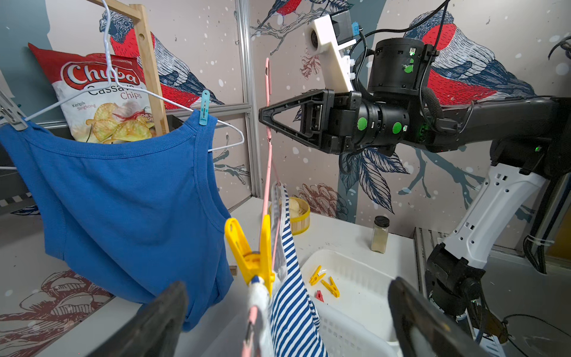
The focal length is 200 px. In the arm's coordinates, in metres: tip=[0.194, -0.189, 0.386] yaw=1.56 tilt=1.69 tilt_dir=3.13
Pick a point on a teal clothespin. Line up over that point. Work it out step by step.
Teal clothespin: pixel (204, 106)
Going straight down, the gripper lands: below the image
Gap right in the image ≈ -0.137 m
Gap up in the image ≈ 0.294 m
Image right, in the arm's axes = (cos(yaw), sin(yaw)) = (cos(1.56), sin(1.56)) = (0.011, 1.000)
Image up, in the arm's axes = (-sin(yaw), cos(yaw)) = (-1.000, 0.011)
Move = gap right × image right + gap up × image up = -0.137 × (0.011, 1.000) + 0.294 × (-1.000, 0.011) = (-0.296, -0.134) m
Goal = tip + move = (0.194, -0.189) + (-0.296, -0.134) = (-0.102, -0.323) m
Length of the move = √((-0.296)² + (-0.134)²) = 0.325 m
Lined up already (within 0.02 m)? 0.325 ≥ 0.02, so no
